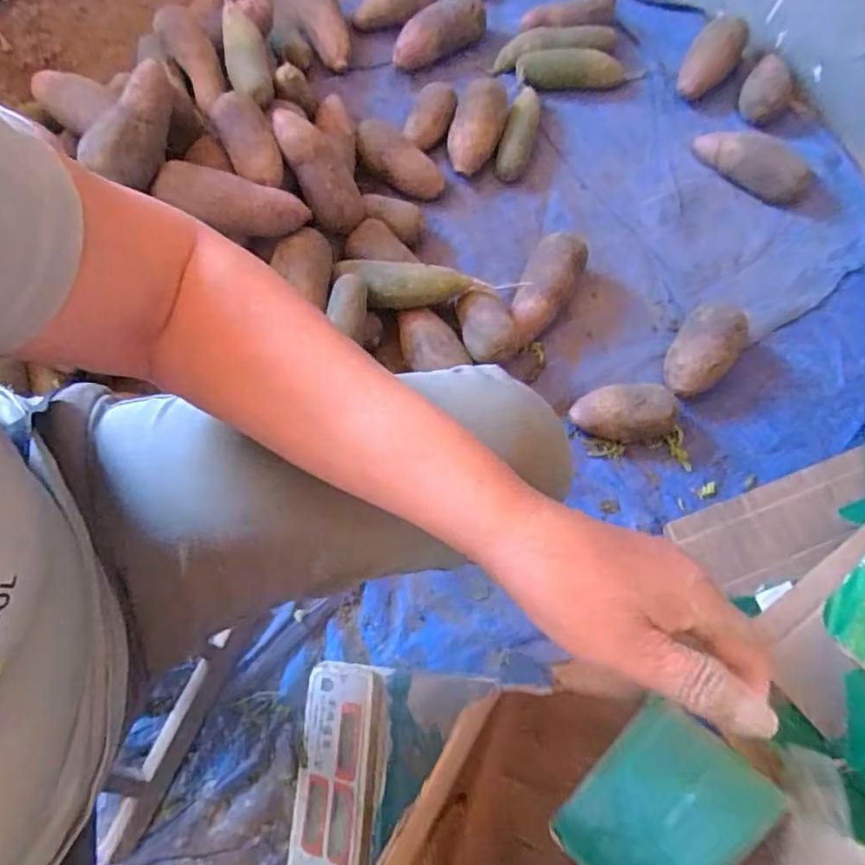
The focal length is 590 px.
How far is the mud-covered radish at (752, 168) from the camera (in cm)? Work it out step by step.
Opposite edges: (700, 135), (804, 198)
Real size ≈ 18.9 cm
Size in pixels = √((804 − 700)² + (198 − 135)²) = 122 px
Depth = focal length × real size / size in pixels = 590 × 18.9 / 122 = 91.4 cm
